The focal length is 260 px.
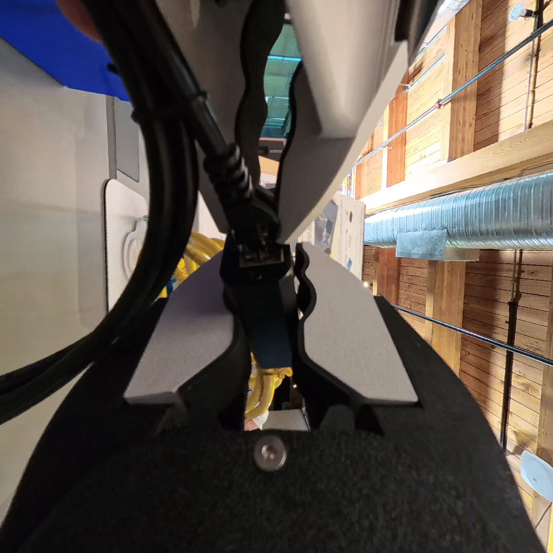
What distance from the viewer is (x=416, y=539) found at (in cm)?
4.1

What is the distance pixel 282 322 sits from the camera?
86mm

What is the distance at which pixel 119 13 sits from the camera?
0.04 metres

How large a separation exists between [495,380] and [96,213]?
3624 mm

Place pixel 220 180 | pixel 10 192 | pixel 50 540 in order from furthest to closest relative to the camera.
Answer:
1. pixel 10 192
2. pixel 220 180
3. pixel 50 540

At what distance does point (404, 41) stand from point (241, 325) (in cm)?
8.4

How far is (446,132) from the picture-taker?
2.94 m

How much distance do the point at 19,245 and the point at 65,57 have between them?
0.529 ft

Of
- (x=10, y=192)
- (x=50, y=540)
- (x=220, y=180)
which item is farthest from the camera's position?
(x=10, y=192)

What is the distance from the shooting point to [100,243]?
34.9 centimetres

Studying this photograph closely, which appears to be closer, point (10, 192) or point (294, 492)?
point (294, 492)

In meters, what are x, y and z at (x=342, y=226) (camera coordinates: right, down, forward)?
(0.143, -0.109, 0.580)

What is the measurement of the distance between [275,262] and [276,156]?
1899mm

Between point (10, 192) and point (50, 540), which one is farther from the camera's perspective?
point (10, 192)

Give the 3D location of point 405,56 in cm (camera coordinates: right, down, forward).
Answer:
(3.2, -5.4, 6.4)

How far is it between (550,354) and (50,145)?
2829 millimetres

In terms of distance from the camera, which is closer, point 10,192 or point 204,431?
point 204,431

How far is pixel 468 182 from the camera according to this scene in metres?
2.46

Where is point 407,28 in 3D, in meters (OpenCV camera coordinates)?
(0.030, -0.057, 0.060)

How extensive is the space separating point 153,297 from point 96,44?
9.13 inches

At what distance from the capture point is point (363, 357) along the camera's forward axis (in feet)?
0.24

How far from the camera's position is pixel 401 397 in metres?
0.06

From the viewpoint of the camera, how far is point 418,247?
2.56 meters
